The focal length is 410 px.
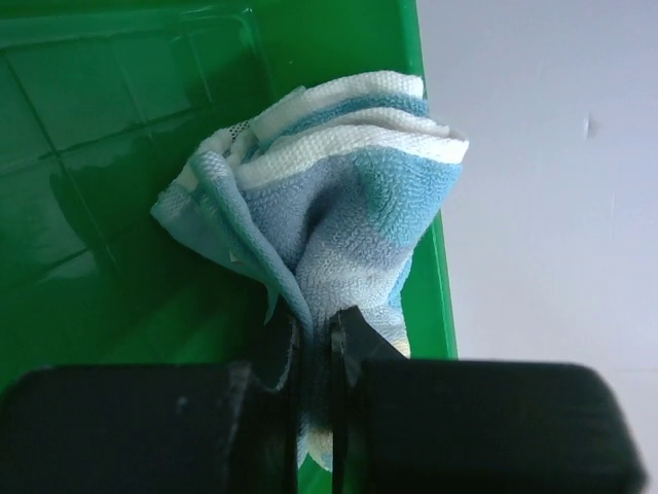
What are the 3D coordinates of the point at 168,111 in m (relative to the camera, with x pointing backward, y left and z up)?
(-0.131, 0.053, 0.045)

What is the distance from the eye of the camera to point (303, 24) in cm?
15.1

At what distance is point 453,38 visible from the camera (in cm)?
19.6

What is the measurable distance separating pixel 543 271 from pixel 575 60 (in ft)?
0.40

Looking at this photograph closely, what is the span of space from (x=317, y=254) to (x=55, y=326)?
7.3 cm

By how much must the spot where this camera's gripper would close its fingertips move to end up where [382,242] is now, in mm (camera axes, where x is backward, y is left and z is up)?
(37, -18, 20)

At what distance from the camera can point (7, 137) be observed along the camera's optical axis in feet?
0.31

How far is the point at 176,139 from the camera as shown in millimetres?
134

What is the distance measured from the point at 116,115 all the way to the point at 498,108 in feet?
0.58

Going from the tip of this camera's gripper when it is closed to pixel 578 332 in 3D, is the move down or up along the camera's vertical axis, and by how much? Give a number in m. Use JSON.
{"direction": "down", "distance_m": 0.036}

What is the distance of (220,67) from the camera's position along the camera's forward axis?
0.480ft

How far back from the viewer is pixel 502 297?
0.28 meters

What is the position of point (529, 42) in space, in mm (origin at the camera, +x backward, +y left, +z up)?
(-181, -91, 94)

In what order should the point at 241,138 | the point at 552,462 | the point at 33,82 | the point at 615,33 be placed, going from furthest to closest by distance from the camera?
the point at 615,33, the point at 241,138, the point at 33,82, the point at 552,462

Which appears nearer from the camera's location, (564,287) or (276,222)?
(276,222)

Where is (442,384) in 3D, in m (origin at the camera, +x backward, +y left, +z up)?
(-0.033, -0.009, -0.011)

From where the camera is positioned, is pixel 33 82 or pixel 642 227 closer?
pixel 33 82

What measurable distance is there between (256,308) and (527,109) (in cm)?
16.2

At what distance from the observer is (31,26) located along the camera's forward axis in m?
0.10

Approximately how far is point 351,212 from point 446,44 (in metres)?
0.14

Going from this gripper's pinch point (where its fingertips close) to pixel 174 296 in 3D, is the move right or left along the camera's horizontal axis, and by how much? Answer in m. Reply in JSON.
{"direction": "left", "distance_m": 0.049}

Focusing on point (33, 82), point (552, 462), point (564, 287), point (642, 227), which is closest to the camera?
point (552, 462)

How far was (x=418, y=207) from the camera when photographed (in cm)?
11.3

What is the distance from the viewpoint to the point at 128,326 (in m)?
0.12

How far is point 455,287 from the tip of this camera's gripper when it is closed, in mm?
173

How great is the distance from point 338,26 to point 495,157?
11.9cm

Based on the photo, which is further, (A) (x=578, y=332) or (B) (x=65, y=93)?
(A) (x=578, y=332)
